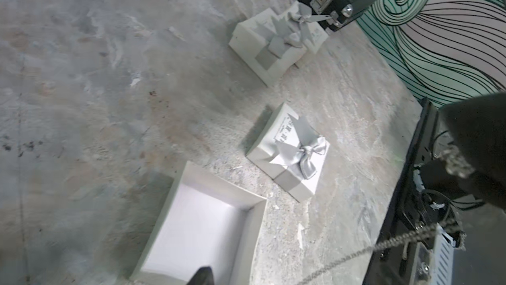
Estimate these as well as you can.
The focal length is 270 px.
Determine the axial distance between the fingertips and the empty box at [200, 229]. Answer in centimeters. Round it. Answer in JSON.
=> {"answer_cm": 9}
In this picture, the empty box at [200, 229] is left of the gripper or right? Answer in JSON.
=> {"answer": "left"}
